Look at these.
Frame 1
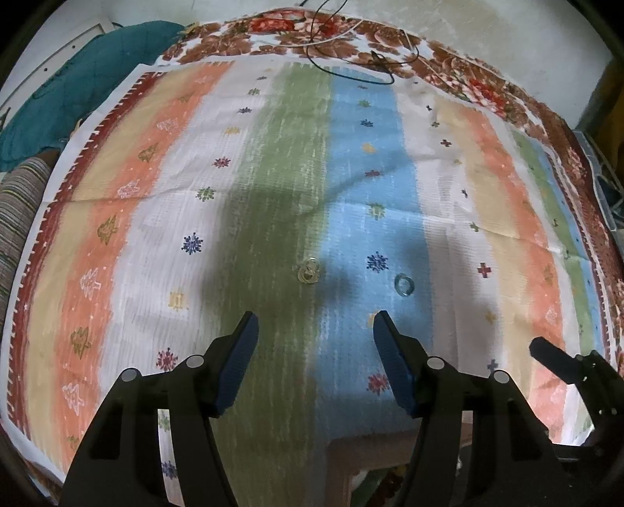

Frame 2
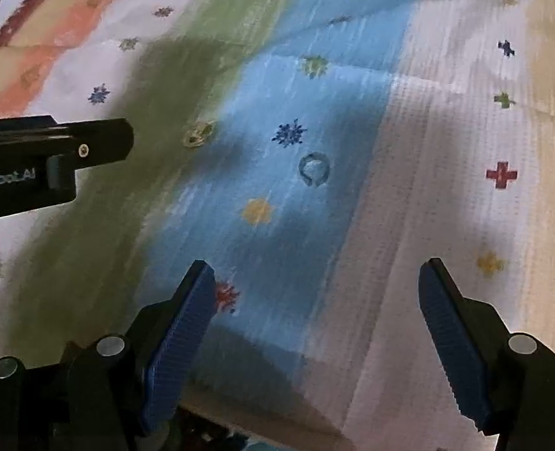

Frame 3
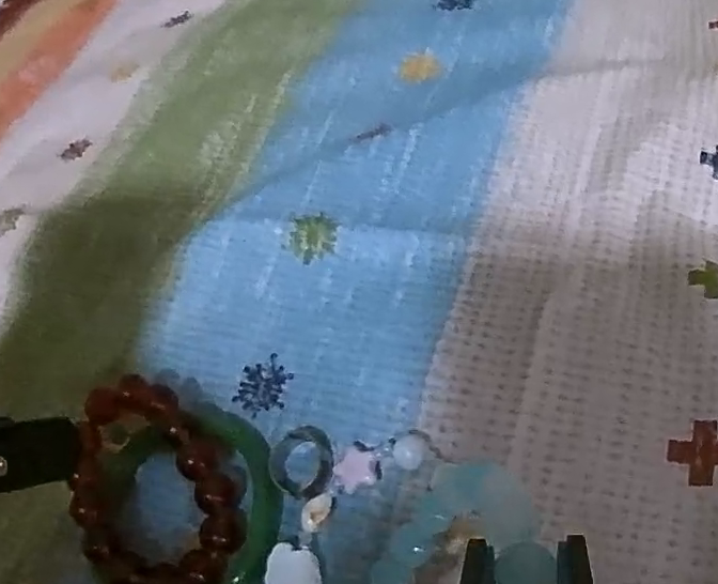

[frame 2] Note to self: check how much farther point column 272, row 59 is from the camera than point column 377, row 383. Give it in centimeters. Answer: 9.7 cm
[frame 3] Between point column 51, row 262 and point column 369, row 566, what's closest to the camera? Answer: point column 369, row 566
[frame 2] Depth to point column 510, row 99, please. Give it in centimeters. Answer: 22.8 cm
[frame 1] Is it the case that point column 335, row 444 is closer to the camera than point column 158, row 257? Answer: yes
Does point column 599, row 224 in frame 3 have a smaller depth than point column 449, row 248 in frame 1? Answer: yes
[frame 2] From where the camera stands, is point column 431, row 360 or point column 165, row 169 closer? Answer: point column 431, row 360
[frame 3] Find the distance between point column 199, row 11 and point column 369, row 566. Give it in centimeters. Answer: 36.7 cm
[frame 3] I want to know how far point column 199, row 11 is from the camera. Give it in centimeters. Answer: 40.2 cm
